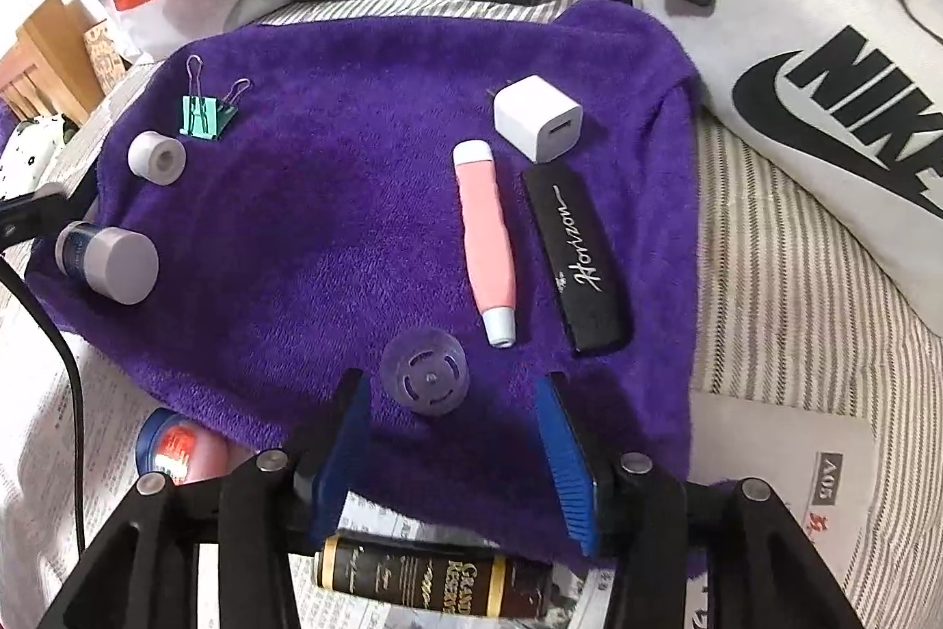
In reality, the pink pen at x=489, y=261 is 1.6 cm wide.
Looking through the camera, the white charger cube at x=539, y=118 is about 15.9 cm away.
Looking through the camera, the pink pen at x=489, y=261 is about 14.8 cm away.
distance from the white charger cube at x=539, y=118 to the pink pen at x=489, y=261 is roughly 6.3 cm
